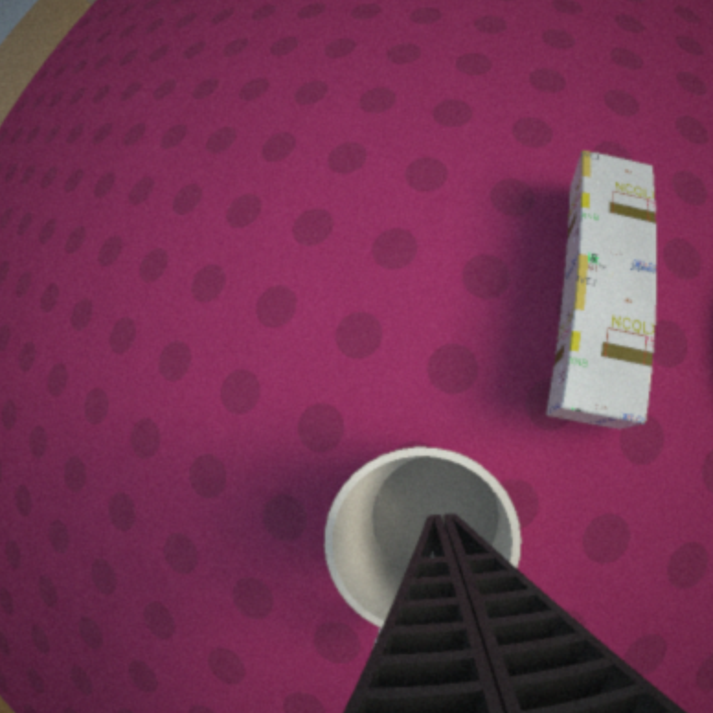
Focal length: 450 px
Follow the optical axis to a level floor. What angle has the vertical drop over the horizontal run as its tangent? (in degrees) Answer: 71
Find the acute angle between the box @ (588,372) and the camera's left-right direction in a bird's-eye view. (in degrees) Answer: 77
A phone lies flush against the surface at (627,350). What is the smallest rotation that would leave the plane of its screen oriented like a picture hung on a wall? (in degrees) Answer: 90
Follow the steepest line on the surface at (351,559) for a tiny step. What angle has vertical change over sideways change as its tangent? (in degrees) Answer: 90
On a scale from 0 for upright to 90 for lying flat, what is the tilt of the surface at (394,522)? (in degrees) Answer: 90
